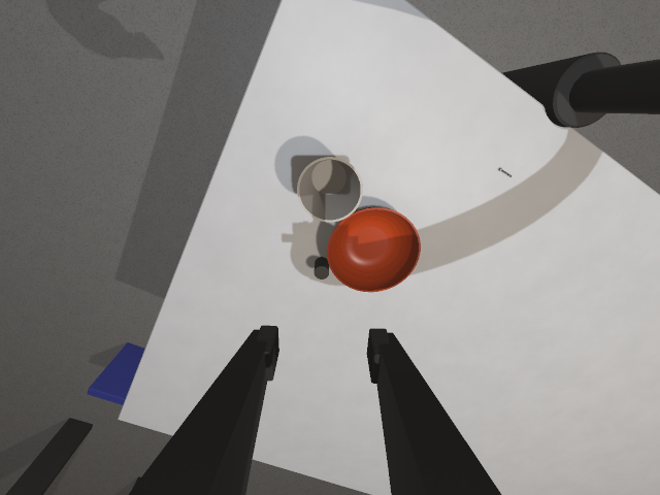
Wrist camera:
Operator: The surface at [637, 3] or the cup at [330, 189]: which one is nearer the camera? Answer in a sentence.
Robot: Of the surface at [637, 3] and the cup at [330, 189], the camera is closer to the cup at [330, 189].
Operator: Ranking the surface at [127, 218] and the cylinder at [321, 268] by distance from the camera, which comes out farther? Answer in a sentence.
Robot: Of the surface at [127, 218] and the cylinder at [321, 268], the one farther from the camera is the surface at [127, 218].
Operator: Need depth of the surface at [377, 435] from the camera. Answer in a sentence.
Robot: The surface at [377, 435] lies at roughly 71.7 cm from the camera.
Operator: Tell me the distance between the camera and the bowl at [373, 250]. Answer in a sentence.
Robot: From where the picture was taken, the bowl at [373, 250] is about 49.9 cm away.
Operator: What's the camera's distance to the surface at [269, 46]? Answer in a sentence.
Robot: The z-distance from the camera to the surface at [269, 46] is 37.7 cm.
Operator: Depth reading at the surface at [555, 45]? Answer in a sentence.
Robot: The range from the camera to the surface at [555, 45] is 108.2 cm.
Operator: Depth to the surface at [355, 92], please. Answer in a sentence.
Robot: From the viewpoint of this photo, the surface at [355, 92] is 40.1 cm away.
